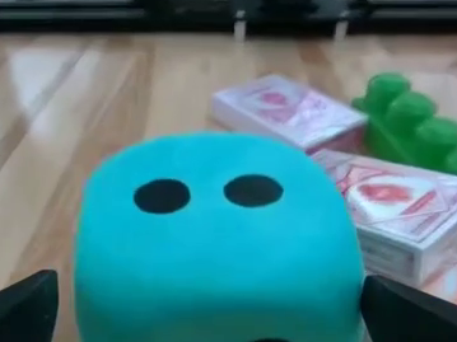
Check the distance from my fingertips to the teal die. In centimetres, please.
The gap is 0.8 centimeters.
